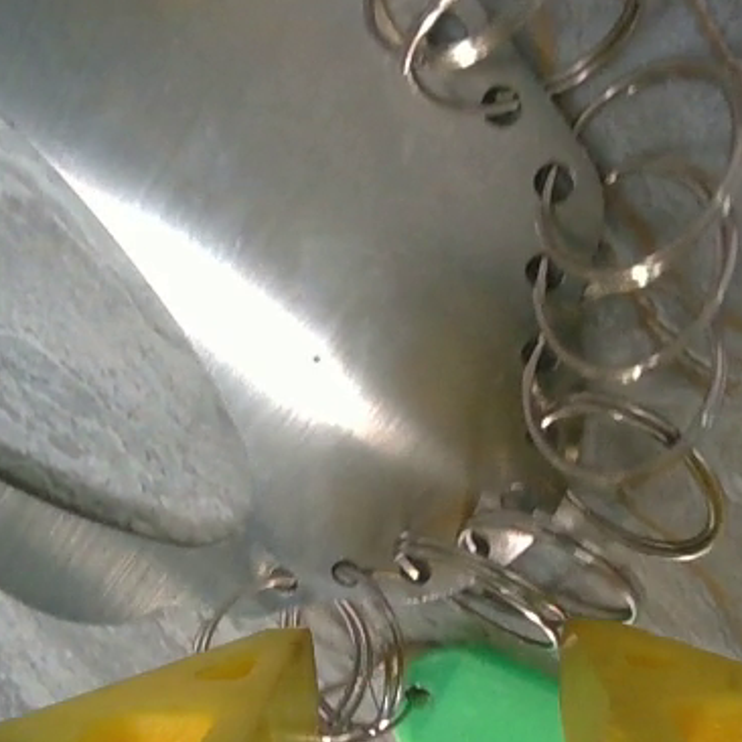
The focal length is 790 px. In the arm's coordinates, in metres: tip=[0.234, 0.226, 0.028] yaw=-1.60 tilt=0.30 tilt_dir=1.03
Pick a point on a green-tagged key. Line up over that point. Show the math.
Green-tagged key: pixel (489, 736)
Going straight down, the gripper lands at: (463, 599)
Offset right in the image ≈ 0.005 m
Offset up in the image ≈ -0.019 m
Image right, in the arm's axes = (cos(yaw), sin(yaw)) = (cos(-1.60), sin(-1.60)) = (-0.029, -1.000)
Image up, in the arm's axes = (-sin(yaw), cos(yaw)) = (1.000, -0.029)
Move = offset right · image right + offset up · image up = 0.005 · (-0.029, -1.000) + (-0.019) · (1.000, -0.029) = (-0.019, -0.004) m
Goal = tip + move = (0.234, 0.226) + (-0.019, -0.004) = (0.215, 0.222) m
Distance to move = √((-0.019)² + (-0.004)²) = 0.019 m
Already lined up (within 0.02 m)? 0.019 < 0.02, so yes
